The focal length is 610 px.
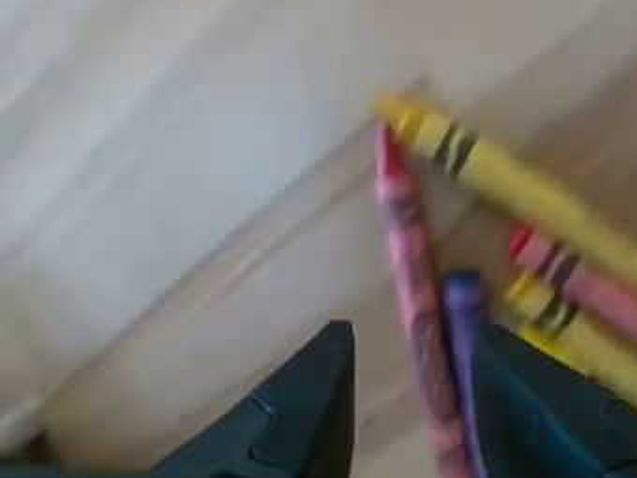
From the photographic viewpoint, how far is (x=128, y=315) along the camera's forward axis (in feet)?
0.554

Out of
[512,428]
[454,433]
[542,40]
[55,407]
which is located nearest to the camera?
[512,428]

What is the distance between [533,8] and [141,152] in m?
0.097

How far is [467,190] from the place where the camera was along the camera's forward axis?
5.21 inches

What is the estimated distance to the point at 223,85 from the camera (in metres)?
0.144

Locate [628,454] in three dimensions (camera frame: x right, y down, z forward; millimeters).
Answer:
(31, 22, 59)

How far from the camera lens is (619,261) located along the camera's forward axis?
0.398 ft

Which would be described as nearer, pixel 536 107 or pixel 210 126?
pixel 536 107

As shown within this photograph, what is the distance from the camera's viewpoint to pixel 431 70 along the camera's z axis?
12.8 cm

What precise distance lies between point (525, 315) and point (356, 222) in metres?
0.044

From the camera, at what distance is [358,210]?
0.464ft

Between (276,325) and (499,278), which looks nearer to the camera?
(499,278)

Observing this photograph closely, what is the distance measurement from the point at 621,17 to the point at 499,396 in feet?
0.262

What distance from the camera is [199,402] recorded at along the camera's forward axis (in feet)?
0.556

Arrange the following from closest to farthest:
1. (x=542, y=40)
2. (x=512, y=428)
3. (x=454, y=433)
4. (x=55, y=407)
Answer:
(x=512, y=428)
(x=542, y=40)
(x=454, y=433)
(x=55, y=407)

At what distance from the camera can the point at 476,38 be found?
0.407ft

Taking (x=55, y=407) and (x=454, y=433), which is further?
(x=55, y=407)

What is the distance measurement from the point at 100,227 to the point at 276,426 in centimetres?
11.4

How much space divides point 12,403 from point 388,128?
5.65 inches

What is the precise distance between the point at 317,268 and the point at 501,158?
5.1 cm

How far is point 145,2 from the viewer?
144 mm

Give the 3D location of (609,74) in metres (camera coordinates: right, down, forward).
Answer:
(0.059, -0.033, 0.118)

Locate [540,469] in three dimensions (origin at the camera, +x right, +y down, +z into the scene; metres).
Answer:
(0.027, 0.028, 0.072)
